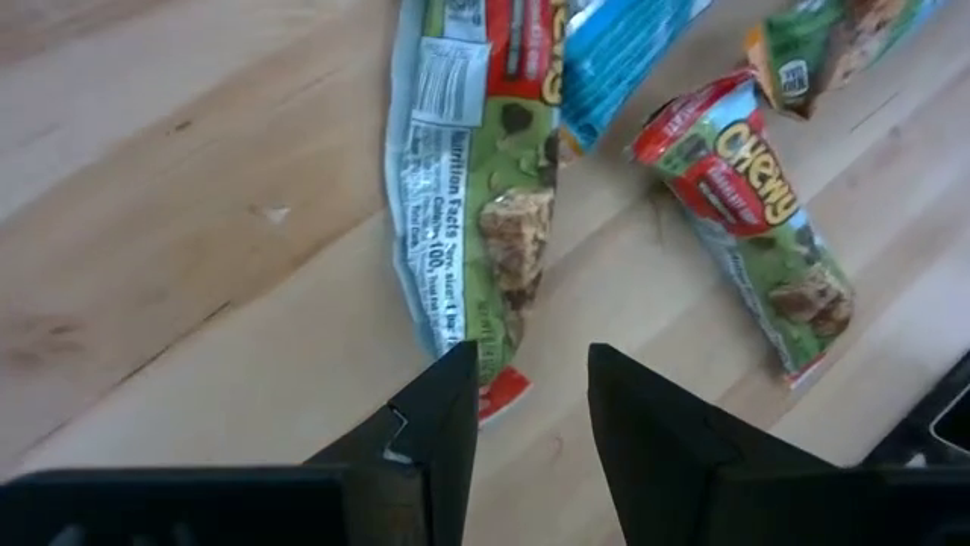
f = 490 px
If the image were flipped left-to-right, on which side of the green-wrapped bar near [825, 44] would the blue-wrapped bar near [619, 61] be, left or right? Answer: right
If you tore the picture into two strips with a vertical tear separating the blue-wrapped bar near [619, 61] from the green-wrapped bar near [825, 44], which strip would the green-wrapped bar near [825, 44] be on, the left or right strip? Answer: right
